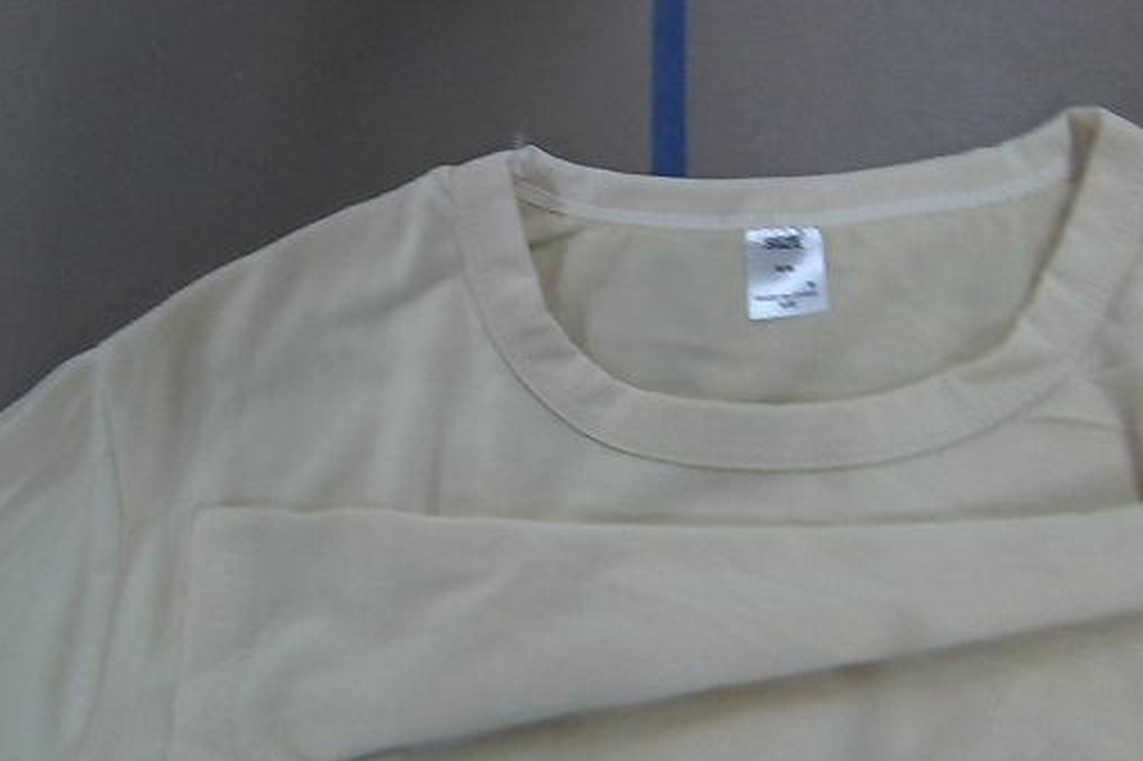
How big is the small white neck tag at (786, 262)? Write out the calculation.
Physical size ≈ 2.5 cm
Edges: (785, 227), (788, 315)
Apparent size = sqrt((788 - 785)^2 + (315 - 227)^2) = 88 px
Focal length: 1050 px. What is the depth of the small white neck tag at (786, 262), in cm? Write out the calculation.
Depth = focal length * physical size / apparent size = 1050 * 2.5 / 88 = 29.8 cm
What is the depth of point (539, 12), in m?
0.328
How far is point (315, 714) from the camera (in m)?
0.281
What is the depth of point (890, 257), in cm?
28.9
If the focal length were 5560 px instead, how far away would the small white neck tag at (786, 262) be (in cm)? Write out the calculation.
Depth = focal length * physical size / apparent size = 5560 * 2.5 / 88 = 158.0 cm
